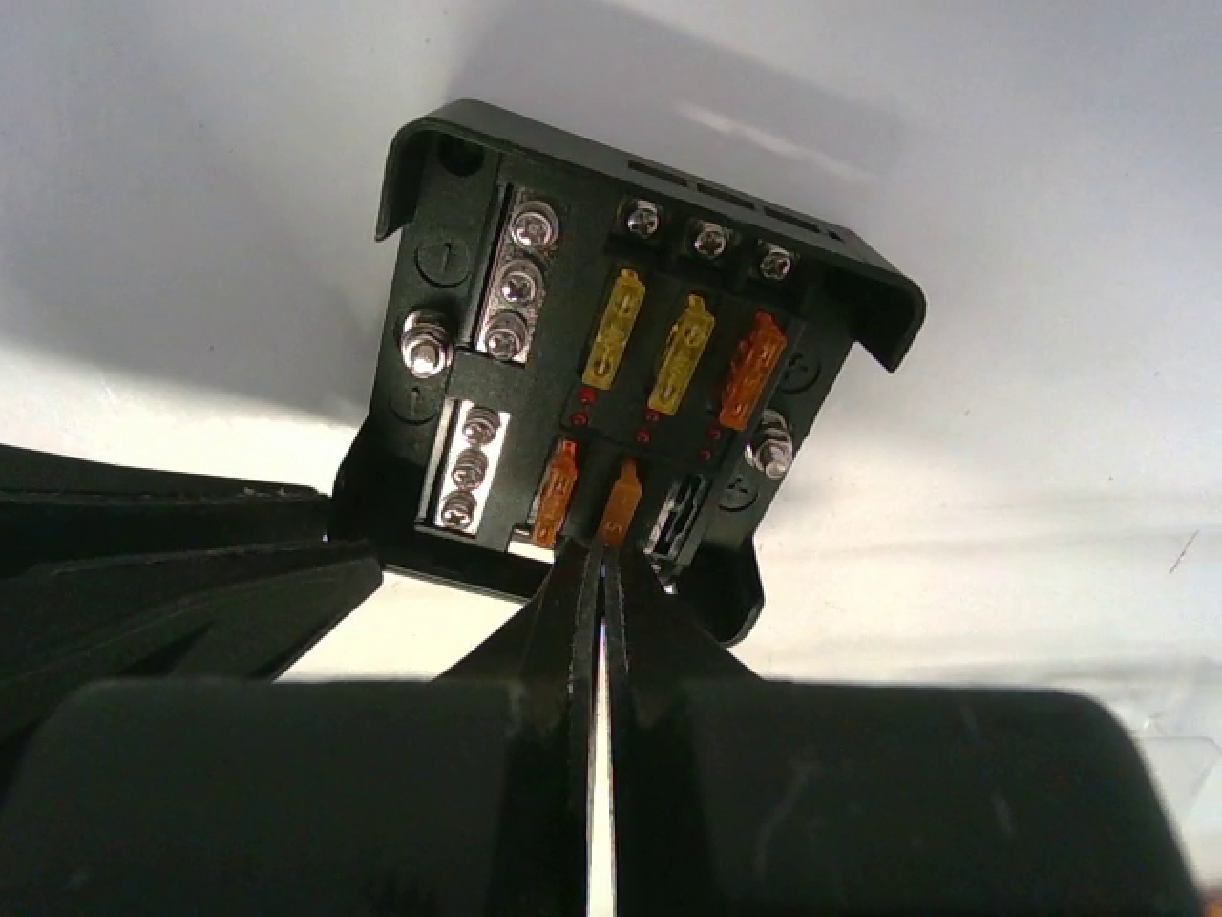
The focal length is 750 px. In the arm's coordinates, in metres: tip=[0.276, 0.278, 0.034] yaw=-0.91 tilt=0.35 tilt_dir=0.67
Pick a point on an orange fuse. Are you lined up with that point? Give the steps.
Orange fuse: at (621, 501)
Where the gripper would land: (592, 480)
Offset right in the picture ≈ 0.007 m
Offset up in the picture ≈ 0.017 m (measured in the arm's xy plane; from this camera angle, the point appears below the landing spot)
Picture right, in the arm's axes = (cos(yaw), sin(yaw)) = (cos(-0.91), sin(-0.91)) = (0.614, -0.790)
Picture up, in the arm's axes = (-sin(yaw), cos(yaw)) = (0.790, 0.614)
Move = offset right × picture right + offset up × picture up = 0.007 × (0.614, -0.790) + 0.017 × (0.790, 0.614) = (0.018, 0.005) m
Target = tip + move = (0.276, 0.278) + (0.018, 0.005) = (0.294, 0.283) m
Length of the move = √(0.018² + 0.005²) = 0.019 m
Lined up (within 0.02 m)? 0.019 < 0.02, so yes
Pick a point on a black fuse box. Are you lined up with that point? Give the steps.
Black fuse box: at (631, 365)
Where the gripper would land: (592, 480)
Offset right in the picture ≈ 0.009 m
Offset up in the picture ≈ 0.041 m
Picture right, in the arm's axes = (cos(yaw), sin(yaw)) = (cos(-0.91), sin(-0.91)) = (0.614, -0.790)
Picture up, in the arm's axes = (-sin(yaw), cos(yaw)) = (0.790, 0.614)
Move = offset right × picture right + offset up × picture up = 0.009 × (0.614, -0.790) + 0.041 × (0.790, 0.614) = (0.038, 0.018) m
Target = tip + move = (0.276, 0.278) + (0.038, 0.018) = (0.314, 0.296) m
Length of the move = √(0.038² + 0.018²) = 0.042 m
Lined up (within 0.02 m)? 0.042 ≥ 0.02, so no
